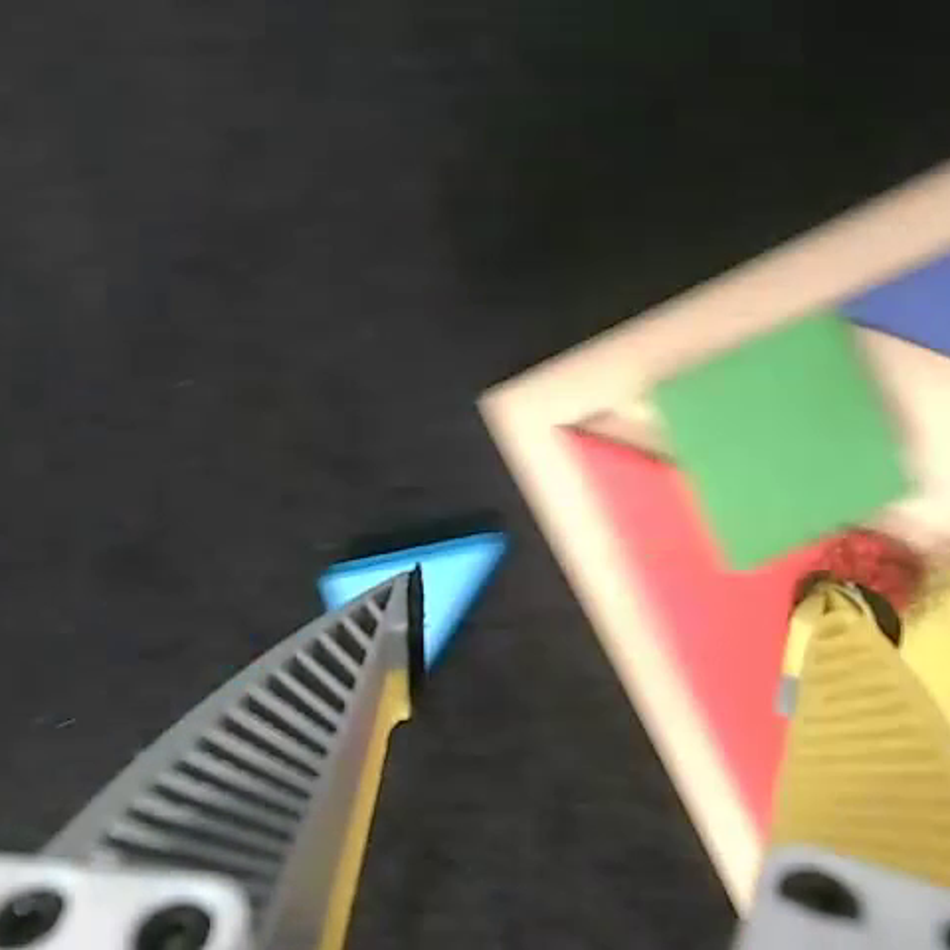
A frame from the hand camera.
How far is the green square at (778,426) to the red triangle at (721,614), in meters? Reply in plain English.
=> The real-world distance between the green square at (778,426) and the red triangle at (721,614) is approximately 0.036 m.
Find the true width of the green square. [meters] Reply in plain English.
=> The span of the green square from edge to edge is 0.034 m.
